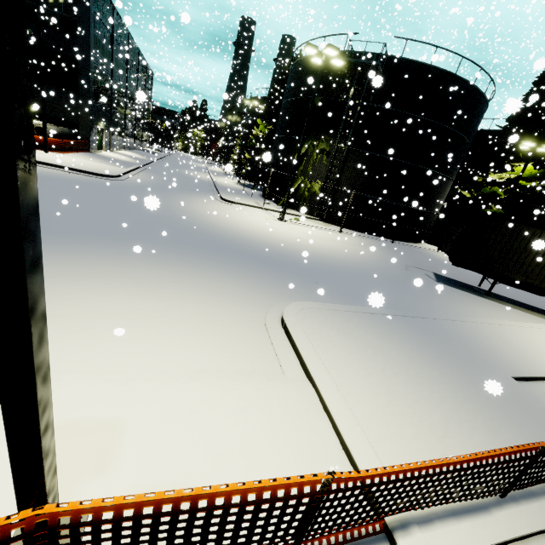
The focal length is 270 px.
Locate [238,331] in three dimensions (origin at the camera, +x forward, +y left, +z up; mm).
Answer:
(6039, 745, -1312)

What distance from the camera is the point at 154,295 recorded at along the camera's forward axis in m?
6.56

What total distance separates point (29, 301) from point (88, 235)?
29.7 feet

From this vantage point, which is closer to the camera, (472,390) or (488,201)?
(472,390)

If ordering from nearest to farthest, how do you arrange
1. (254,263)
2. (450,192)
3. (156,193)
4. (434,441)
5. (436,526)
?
(436,526)
(434,441)
(254,263)
(156,193)
(450,192)

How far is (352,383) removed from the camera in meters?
4.95

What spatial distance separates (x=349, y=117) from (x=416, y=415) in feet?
71.5

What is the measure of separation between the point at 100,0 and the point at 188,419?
39.9 meters

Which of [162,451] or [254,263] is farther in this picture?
[254,263]

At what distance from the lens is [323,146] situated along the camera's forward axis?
2180 centimetres

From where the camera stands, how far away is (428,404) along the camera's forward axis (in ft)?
16.3

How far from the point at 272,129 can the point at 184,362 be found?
117ft

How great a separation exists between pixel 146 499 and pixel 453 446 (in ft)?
14.8

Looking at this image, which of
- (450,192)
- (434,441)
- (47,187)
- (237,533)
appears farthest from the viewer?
(450,192)

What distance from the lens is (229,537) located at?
88.2 inches

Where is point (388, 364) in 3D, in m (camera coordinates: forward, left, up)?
(5.83, -2.49, -1.96)

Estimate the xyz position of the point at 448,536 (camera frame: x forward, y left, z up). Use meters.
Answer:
(3.02, -1.95, -2.92)

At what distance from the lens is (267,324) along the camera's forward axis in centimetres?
644

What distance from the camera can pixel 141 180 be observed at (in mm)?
21422

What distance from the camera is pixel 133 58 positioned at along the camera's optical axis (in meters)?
41.6

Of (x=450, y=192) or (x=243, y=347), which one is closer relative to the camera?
(x=243, y=347)

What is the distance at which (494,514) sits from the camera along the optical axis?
337 centimetres

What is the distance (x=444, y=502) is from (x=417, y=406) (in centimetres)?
169
